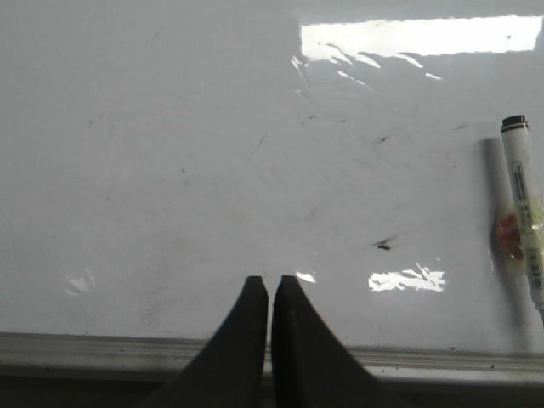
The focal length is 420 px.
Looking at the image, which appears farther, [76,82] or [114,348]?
[76,82]

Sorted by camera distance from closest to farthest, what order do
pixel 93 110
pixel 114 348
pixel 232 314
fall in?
1. pixel 232 314
2. pixel 114 348
3. pixel 93 110

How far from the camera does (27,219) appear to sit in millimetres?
265

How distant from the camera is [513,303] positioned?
0.846 ft

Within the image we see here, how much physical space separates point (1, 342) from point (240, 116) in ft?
0.655

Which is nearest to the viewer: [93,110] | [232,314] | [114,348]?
[232,314]

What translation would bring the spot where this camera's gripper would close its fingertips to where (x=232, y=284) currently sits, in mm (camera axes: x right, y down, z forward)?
(-24, 27, 143)

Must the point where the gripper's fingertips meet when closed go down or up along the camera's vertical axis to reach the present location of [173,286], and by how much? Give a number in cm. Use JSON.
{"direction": "down", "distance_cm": 2.8}

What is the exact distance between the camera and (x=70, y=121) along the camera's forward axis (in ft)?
0.908

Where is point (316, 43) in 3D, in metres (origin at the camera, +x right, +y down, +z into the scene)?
(0.030, -0.098, 0.288)

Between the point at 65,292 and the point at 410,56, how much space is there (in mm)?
270

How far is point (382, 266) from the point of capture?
261mm

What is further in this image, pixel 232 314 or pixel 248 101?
pixel 248 101

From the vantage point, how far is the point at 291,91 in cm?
28.2

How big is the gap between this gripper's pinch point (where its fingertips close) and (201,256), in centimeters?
15.3

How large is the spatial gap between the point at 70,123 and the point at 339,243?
191 mm

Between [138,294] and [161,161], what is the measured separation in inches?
3.35

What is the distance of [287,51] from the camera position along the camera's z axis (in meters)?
0.287

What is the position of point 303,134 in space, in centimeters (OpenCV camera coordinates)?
(2.1, -3.5, 27.7)

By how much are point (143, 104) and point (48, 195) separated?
0.084m

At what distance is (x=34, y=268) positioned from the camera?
0.260 m

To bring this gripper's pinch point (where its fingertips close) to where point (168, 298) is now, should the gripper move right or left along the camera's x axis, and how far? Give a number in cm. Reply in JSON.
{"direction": "left", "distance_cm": 6.3}

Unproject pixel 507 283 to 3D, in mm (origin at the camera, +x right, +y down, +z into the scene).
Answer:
(144, 59, 260)

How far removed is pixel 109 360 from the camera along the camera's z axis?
251mm

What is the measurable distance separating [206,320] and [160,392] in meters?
0.201

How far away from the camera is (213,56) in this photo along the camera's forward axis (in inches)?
11.23
